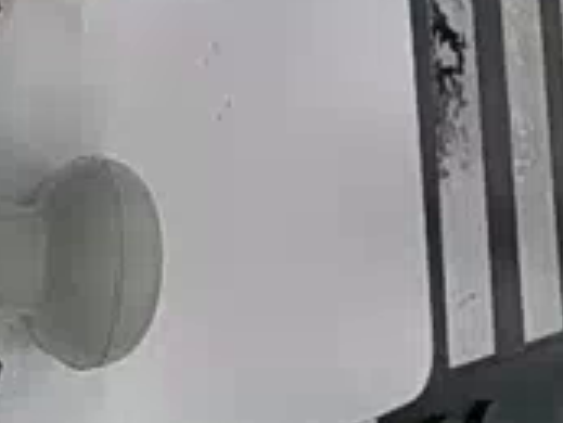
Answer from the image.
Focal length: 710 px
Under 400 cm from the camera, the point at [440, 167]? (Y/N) Y
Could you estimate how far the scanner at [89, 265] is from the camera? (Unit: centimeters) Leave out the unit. 19.7
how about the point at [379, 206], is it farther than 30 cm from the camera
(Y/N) Y
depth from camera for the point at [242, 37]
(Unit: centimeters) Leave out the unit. 37.2
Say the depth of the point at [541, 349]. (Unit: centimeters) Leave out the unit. 308.8
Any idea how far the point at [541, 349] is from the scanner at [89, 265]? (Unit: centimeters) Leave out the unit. 316.5
